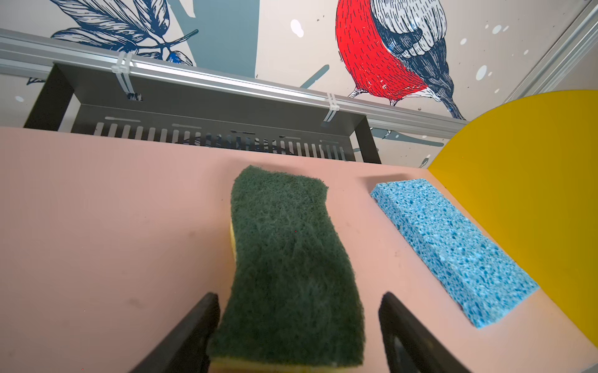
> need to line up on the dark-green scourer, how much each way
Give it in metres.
0.002m left; 0.006m up.
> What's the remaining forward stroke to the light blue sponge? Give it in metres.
About 0.066m.
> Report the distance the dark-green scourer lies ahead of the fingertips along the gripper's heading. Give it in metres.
About 0.019m.
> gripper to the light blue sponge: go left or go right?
Right.
